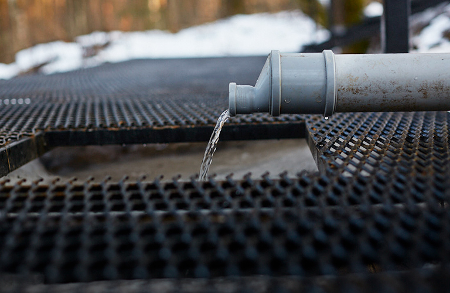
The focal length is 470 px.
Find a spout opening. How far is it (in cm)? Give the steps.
Location: (232, 99)
Endpoints: (232, 82), (232, 116)
Size in pixels = 116 − 82 = 34 px
Real size ≈ 6.3 cm
Distance = focal length × real size / size in pixels = 470 × 6.3 / 34 = 87.1 cm
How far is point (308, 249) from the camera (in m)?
0.622
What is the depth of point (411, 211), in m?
0.674
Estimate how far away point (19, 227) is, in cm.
67.1
